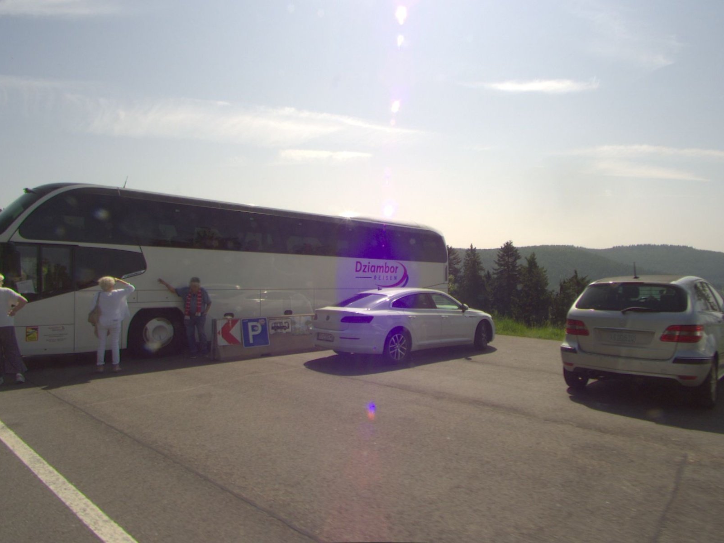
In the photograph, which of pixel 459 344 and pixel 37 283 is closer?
pixel 37 283

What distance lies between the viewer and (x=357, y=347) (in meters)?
8.01

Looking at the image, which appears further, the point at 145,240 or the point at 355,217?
the point at 355,217

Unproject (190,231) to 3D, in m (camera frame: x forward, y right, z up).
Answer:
(12.21, -4.62, 1.06)

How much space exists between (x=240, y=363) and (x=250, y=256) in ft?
9.34

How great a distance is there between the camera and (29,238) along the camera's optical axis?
7.96 meters

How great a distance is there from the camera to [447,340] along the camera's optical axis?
30.9ft

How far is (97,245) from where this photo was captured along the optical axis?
864 cm

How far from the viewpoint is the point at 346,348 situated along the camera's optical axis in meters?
8.06

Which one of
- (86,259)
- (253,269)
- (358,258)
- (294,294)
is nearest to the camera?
(86,259)

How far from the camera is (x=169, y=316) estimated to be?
9.55 m

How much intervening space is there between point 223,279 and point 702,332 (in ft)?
29.1

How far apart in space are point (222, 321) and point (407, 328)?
376 centimetres

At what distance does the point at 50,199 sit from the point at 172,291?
263cm

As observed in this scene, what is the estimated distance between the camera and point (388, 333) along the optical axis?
827 centimetres

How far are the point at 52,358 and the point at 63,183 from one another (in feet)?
11.4

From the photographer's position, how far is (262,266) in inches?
431

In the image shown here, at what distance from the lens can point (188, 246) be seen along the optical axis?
32.0 feet

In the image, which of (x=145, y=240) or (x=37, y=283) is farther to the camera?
(x=145, y=240)

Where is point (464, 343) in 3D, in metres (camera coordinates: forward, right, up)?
(9.85, 2.31, -1.54)

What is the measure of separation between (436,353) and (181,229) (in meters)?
7.43

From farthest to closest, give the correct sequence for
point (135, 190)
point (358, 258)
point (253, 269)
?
point (358, 258) > point (253, 269) > point (135, 190)

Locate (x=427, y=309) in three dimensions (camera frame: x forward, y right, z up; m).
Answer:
(9.18, 1.37, -0.76)
